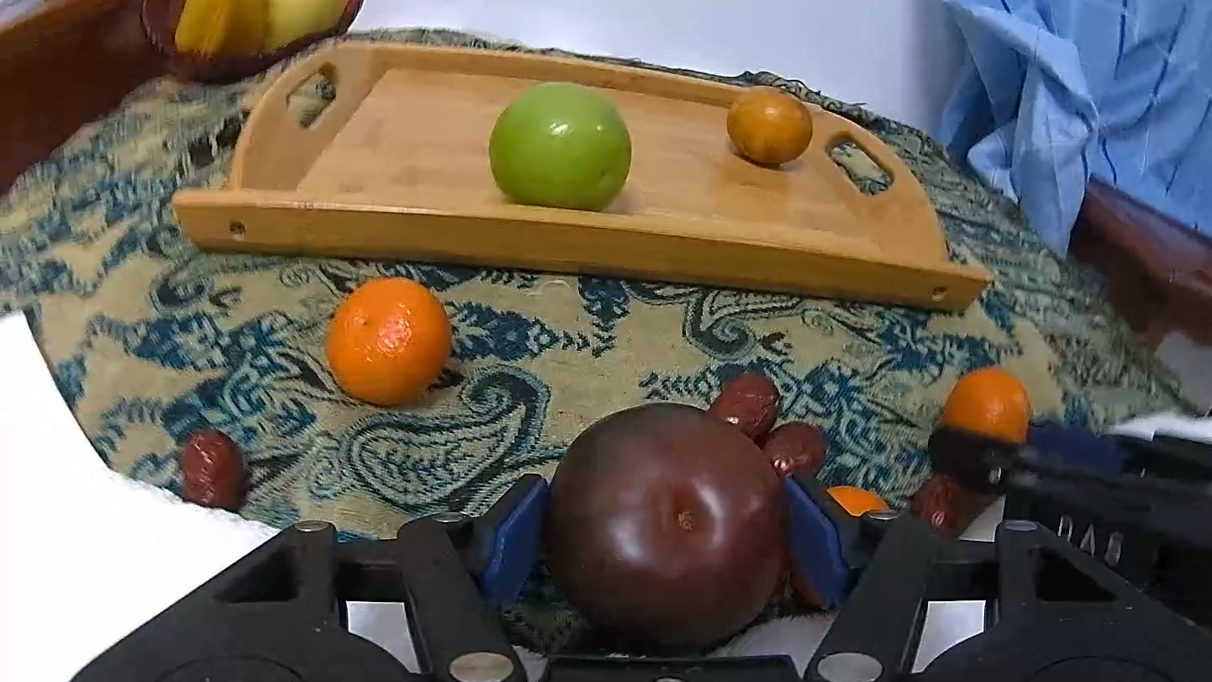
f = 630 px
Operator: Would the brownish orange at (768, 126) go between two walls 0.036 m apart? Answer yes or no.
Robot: no
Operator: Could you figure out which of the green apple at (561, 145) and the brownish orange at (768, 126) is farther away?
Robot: That's the brownish orange.
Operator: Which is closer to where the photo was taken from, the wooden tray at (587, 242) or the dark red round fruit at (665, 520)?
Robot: The dark red round fruit is closer.
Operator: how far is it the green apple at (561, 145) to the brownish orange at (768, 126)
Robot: My estimate is 6.8 in.
